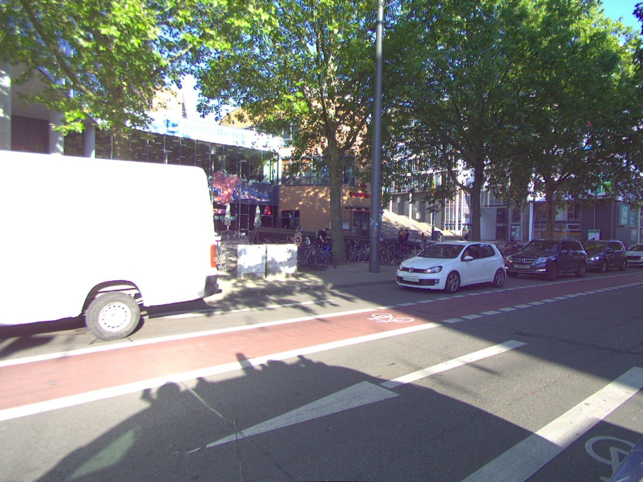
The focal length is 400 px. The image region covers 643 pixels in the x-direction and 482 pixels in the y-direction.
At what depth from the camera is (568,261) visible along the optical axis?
1556cm

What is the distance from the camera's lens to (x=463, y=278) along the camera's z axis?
11.2 m

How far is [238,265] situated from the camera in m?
12.1

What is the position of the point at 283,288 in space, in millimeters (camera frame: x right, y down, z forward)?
(-1014, 1239, 10880)

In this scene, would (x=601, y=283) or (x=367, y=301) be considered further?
(x=601, y=283)

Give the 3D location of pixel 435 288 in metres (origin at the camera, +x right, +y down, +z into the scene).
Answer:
(3.32, 1.34, 11.56)

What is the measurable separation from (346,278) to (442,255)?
3.15m

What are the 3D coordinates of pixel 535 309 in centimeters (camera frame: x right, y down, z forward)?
(458, 141, 837)

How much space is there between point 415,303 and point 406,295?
130 centimetres

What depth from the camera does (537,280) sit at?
14.2 meters

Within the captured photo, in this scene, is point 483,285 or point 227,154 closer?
point 483,285

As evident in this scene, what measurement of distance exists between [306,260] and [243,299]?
6226 mm

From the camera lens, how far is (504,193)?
3482 centimetres

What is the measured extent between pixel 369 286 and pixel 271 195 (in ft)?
116

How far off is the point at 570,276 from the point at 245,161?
41.4 meters

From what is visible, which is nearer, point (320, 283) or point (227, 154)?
point (320, 283)

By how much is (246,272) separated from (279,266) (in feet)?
3.76

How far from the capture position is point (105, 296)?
5.84m

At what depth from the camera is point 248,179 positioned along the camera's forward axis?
44530 millimetres

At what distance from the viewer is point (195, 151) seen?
47982mm

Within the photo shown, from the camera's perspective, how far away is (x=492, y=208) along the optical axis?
7569cm

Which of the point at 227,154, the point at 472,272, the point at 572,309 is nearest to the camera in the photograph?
the point at 572,309

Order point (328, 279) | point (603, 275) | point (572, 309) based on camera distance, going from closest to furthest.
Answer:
point (572, 309) → point (328, 279) → point (603, 275)
